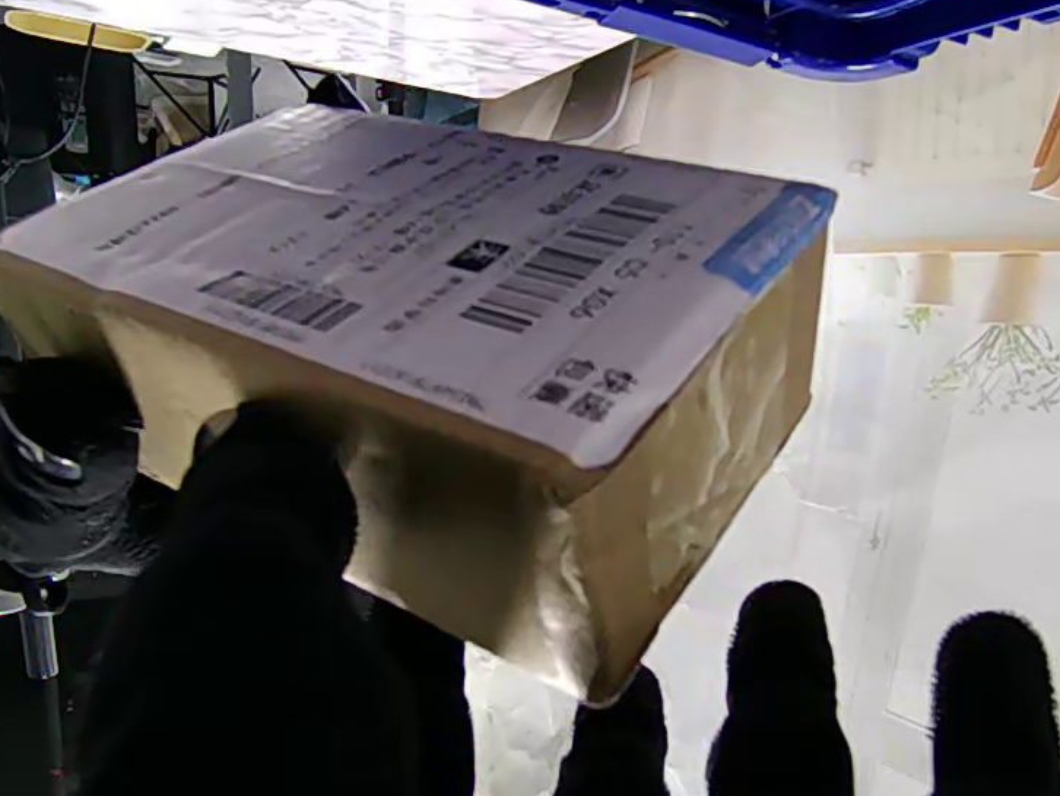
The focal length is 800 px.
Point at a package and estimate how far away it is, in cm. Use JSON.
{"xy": [526, 308], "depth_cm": 11.1}
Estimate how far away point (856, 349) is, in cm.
66.3
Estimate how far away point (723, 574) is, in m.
0.759
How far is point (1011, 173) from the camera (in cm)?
55.9
